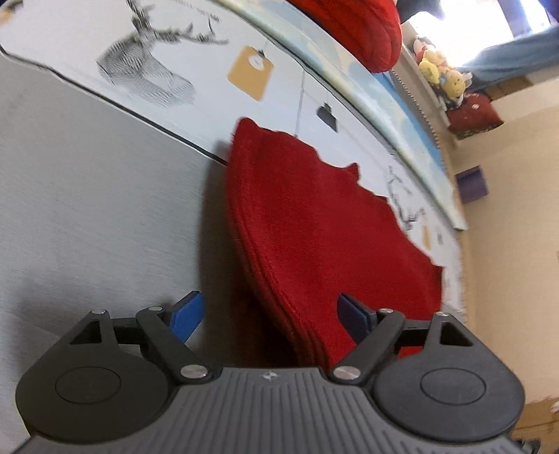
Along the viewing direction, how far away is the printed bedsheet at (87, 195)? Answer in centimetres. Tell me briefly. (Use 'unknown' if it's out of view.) About 16.7 cm.
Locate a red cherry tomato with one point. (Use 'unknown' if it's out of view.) unknown
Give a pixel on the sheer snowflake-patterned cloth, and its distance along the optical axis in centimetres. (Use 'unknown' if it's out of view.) unknown
